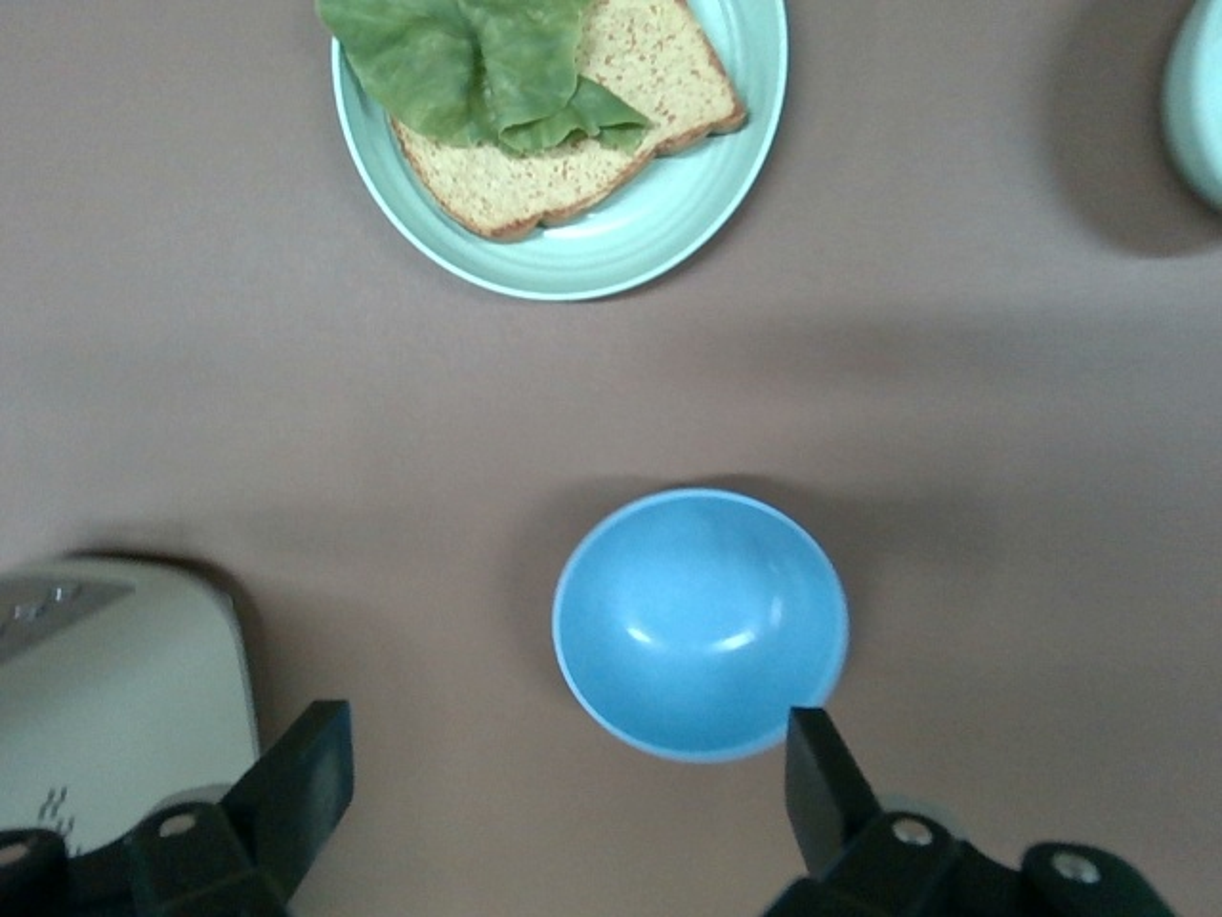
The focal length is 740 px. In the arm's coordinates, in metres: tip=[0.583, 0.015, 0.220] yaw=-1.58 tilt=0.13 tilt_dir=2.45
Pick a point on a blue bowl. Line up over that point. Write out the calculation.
Blue bowl: pixel (701, 616)
Where the gripper would land: (627, 524)
Gap right in the image ≈ 0.036 m
Gap up in the image ≈ -0.058 m
Image right, in the arm's axes = (cos(yaw), sin(yaw)) = (cos(-1.58), sin(-1.58)) = (-0.009, -1.000)
Image up, in the arm's axes = (-sin(yaw), cos(yaw)) = (1.000, -0.009)
Move = gap right * image right + gap up * image up = 0.036 * (-0.009, -1.000) + (-0.058) * (1.000, -0.009) = (-0.058, -0.035) m
New position = tip + move = (0.583, 0.015) + (-0.058, -0.035) = (0.525, -0.020) m
Length of the move = sqrt((-0.058)^2 + (-0.035)^2) = 0.068 m
Lined up before moving (within 0.02 m)? 0.068 >= 0.02, so no
